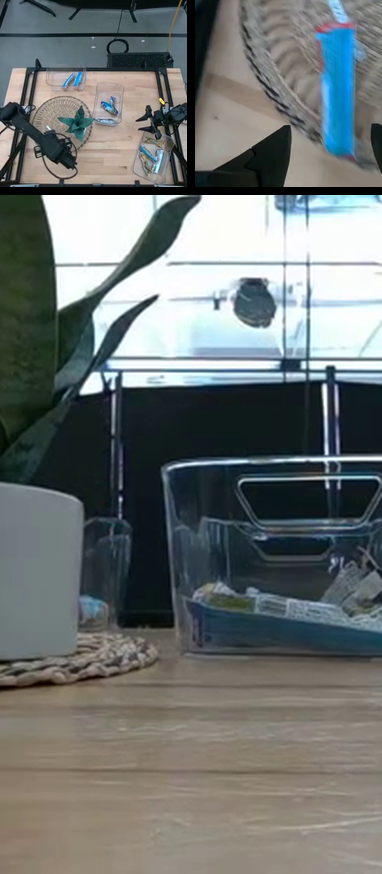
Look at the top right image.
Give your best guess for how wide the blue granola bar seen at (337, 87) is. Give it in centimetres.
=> 3.0 cm or so.
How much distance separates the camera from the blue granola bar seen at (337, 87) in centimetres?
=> Around 16.7 cm.
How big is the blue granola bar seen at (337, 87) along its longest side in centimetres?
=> 12.7 cm.
